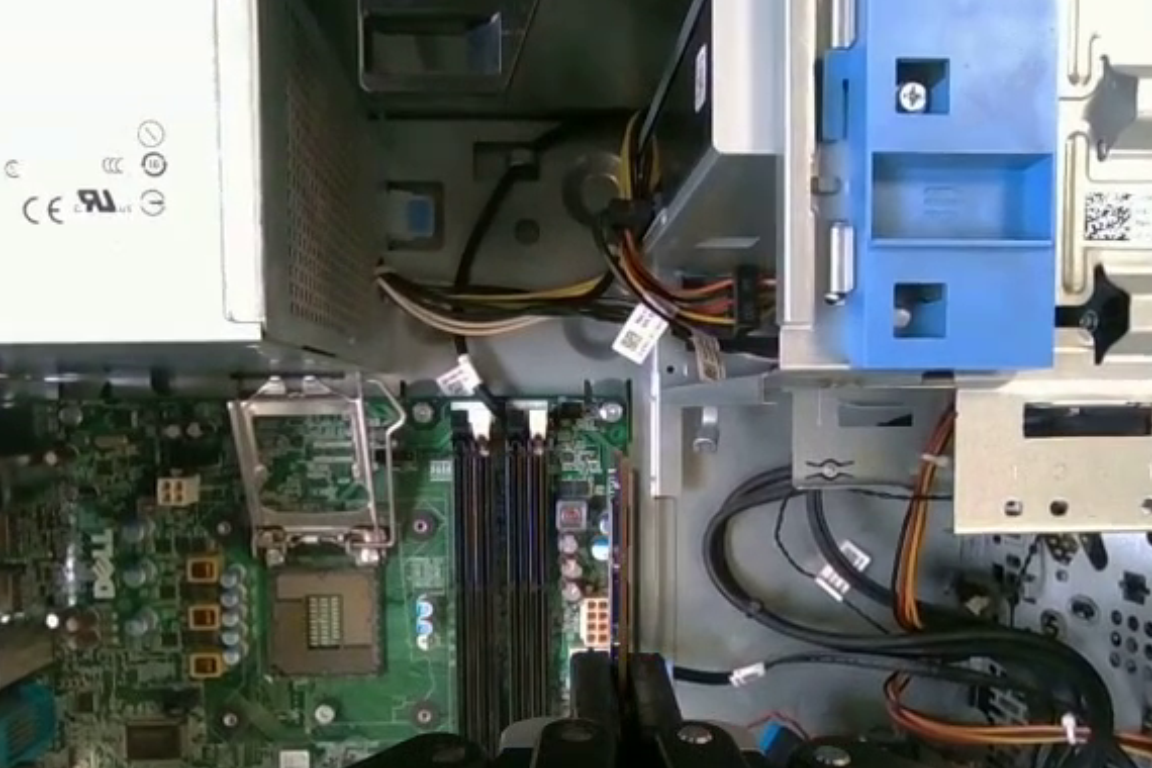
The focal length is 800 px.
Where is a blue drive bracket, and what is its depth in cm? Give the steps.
Location: (936, 128)
Edges: (825, 168), (1056, 168)
Size in the image = 1056 - 825 = 231 px
Physical size ≈ 4.4 cm
Distance = focal length · physical size / size in the image = 800 · 4.4 / 231 = 15.2 cm
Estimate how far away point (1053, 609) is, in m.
0.288
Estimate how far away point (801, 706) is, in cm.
32.5
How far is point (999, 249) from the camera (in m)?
0.155
